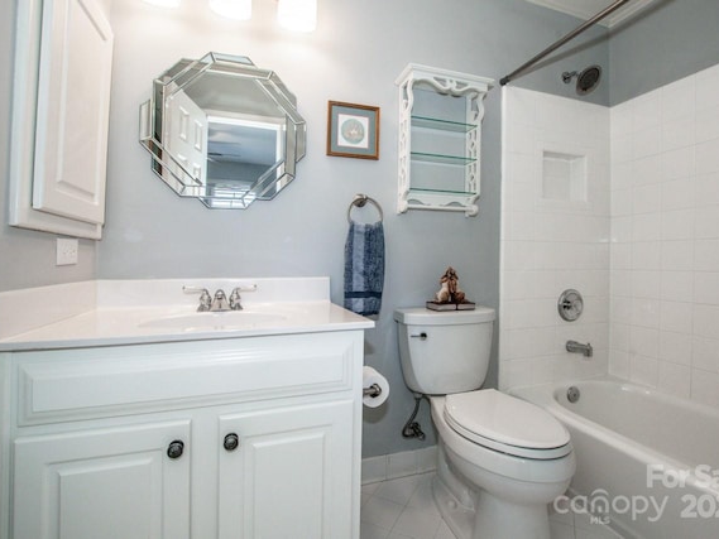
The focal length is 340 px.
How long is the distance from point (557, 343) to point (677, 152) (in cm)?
109

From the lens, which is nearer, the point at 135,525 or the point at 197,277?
the point at 135,525

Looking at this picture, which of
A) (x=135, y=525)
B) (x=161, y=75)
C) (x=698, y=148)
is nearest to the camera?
(x=135, y=525)

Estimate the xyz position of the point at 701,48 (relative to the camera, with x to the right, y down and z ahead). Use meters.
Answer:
(1.58, -1.02, 1.52)

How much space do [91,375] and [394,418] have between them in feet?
3.87

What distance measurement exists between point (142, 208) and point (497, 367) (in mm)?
1692

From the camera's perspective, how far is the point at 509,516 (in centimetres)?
109

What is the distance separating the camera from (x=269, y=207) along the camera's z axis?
1395mm

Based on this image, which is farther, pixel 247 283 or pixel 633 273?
pixel 633 273

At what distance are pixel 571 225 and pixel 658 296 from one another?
0.53m

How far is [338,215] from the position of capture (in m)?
1.47

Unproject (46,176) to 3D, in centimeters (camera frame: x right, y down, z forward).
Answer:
(-77, -23, 87)

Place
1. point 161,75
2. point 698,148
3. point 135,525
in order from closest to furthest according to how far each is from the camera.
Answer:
point 135,525
point 161,75
point 698,148

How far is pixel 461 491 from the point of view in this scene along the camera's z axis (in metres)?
1.40

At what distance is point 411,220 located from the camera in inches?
61.7

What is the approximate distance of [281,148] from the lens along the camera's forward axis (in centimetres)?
140

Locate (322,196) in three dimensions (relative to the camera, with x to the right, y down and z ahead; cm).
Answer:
(-15, -31, 145)

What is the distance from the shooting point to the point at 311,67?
4.70ft

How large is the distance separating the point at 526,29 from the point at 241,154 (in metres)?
1.60

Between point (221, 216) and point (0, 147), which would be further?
point (221, 216)

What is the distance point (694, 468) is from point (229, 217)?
5.85 feet

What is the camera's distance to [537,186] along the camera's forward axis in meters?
1.73

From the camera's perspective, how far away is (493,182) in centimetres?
168
